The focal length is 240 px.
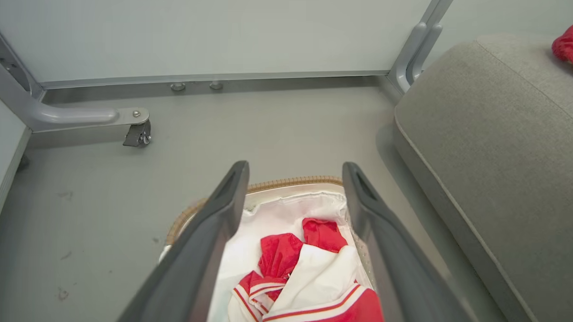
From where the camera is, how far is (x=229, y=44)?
0.53m

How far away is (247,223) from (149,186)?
244 mm

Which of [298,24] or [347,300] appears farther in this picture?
[298,24]

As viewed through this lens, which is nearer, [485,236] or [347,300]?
[347,300]

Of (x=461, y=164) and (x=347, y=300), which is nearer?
(x=347, y=300)

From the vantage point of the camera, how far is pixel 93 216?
424mm

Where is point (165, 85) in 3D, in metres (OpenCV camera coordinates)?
(-0.339, -0.213, 0.643)

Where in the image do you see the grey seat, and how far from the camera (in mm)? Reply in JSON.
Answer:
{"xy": [509, 150], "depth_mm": 332}

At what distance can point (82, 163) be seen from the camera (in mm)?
477

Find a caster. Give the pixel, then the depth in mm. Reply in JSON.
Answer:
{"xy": [139, 134], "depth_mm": 478}

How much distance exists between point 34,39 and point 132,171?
30.7cm

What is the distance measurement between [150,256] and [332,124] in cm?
52.6

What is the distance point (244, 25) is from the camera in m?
0.51

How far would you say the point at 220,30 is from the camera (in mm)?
501

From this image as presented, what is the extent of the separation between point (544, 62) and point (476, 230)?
29.0 centimetres

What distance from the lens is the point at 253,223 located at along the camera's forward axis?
37.9cm

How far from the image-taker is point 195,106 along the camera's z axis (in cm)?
61.7

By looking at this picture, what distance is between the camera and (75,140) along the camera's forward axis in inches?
19.74

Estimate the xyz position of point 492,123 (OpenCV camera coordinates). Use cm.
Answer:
(32.5, -5.9, 35.0)
